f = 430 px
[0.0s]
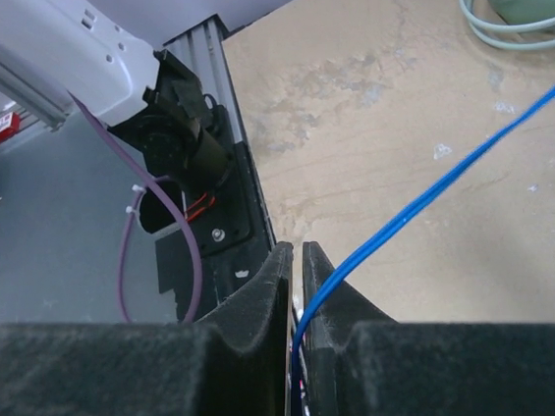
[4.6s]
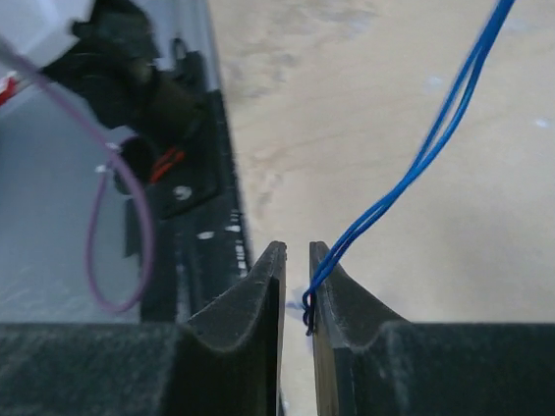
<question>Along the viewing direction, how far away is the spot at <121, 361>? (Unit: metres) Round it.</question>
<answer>0.03 metres.</answer>
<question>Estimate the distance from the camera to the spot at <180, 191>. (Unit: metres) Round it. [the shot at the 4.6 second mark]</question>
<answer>0.40 metres.</answer>
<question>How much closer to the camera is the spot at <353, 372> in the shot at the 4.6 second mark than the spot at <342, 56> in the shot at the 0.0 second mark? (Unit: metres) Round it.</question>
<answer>0.46 metres.</answer>
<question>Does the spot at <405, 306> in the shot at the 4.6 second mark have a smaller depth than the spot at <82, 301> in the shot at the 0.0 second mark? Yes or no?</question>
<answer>Yes.</answer>
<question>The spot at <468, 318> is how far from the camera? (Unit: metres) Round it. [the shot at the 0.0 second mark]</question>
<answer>0.32 metres.</answer>
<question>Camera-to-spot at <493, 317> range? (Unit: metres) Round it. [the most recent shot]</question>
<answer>0.24 metres.</answer>
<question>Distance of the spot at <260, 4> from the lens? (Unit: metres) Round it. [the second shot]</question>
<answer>0.48 metres.</answer>
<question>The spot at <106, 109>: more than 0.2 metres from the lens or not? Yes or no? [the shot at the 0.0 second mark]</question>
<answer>Yes.</answer>
